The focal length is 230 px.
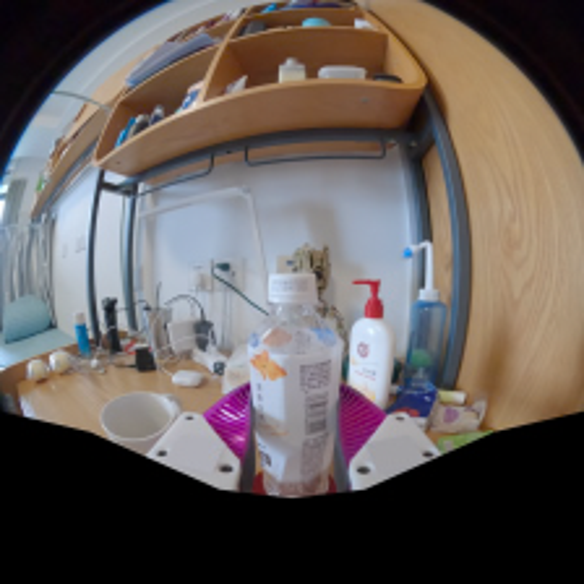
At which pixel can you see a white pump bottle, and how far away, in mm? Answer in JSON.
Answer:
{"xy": [371, 348], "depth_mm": 285}

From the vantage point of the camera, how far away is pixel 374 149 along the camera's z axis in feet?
1.481

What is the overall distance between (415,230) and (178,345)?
607 millimetres

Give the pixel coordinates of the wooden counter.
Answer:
[58,397]

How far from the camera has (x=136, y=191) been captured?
0.578 m

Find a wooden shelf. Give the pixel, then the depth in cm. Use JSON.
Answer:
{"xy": [262, 110], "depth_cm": 31.3}

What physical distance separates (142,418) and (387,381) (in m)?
0.316

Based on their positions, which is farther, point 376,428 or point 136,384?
point 136,384

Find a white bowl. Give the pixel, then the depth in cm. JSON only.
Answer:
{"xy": [136, 415], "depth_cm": 17.6}

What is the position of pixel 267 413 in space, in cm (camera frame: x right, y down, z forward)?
(-1.3, 6.3, 10.5)

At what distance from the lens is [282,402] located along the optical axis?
0.328 feet

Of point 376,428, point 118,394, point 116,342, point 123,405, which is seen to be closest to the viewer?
point 376,428

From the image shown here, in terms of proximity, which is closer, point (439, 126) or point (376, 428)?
point (376, 428)

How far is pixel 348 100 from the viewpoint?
0.910 feet

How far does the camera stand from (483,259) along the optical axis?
239 mm

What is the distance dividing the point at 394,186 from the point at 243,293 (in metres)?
0.462

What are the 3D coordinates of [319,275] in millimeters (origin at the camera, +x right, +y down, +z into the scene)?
(42, -26, 371)

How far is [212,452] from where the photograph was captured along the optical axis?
2.61 inches

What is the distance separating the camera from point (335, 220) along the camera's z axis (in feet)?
1.678

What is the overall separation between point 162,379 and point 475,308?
0.578 m

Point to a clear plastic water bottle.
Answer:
[295, 392]

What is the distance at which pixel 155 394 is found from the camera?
198 mm
